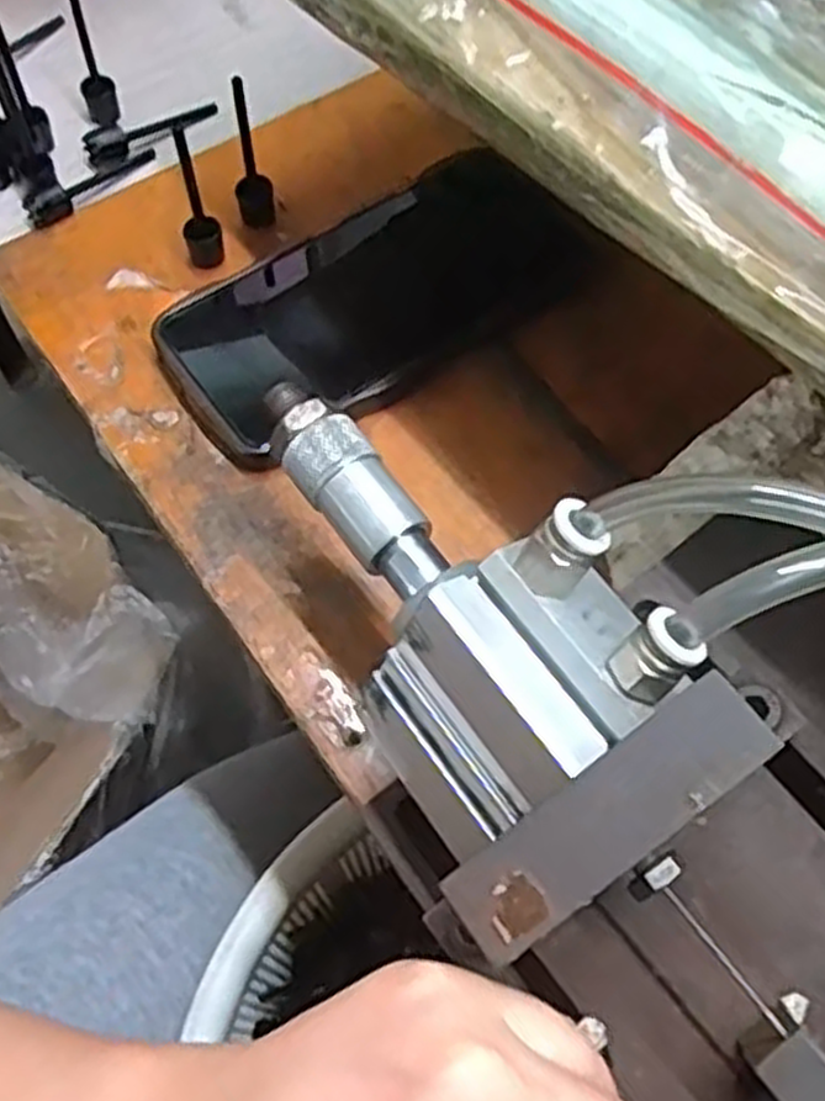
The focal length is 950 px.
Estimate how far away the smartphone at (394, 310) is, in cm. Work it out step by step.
Opposite edges: (185, 407), (559, 204)
Physical span across the view ≈ 16.1 cm
Span in the image = √((559 − 185)² + (407 − 204)²) = 426 px
Distance = focal length × physical span / span in the image = 950 × 16.1 / 426 = 35.9 cm
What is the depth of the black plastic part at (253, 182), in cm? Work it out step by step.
Opposite edges: (231, 78), (271, 227)
Physical span across the view ≈ 5.9 cm
Span in the image = √((271 − 231)² + (227 − 78)²) = 154 px
Distance = focal length × physical span / span in the image = 950 × 5.9 / 154 = 36.4 cm
